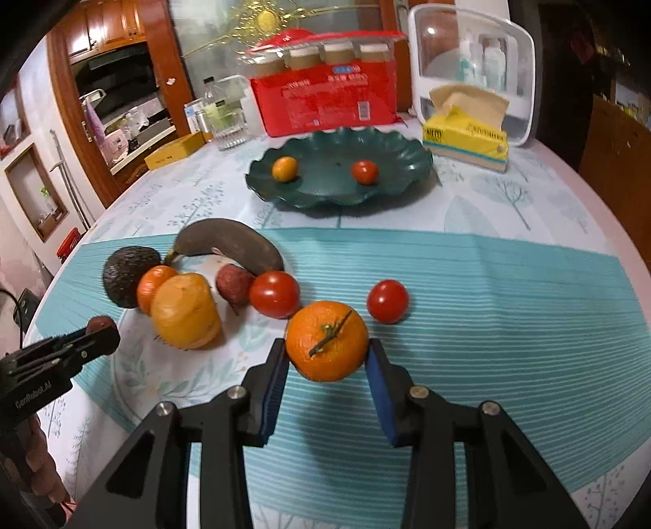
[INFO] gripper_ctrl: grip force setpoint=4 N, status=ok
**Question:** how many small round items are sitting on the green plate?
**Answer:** There are two on the green plate.

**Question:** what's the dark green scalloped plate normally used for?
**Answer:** Serving or holding food

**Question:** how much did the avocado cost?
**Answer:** Can't tell from the photo

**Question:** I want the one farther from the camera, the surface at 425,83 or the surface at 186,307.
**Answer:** surface at 425,83

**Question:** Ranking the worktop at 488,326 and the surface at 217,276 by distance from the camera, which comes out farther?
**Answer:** surface at 217,276

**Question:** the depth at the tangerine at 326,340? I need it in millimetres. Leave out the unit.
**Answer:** 100

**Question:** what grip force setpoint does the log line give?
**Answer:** 4 N

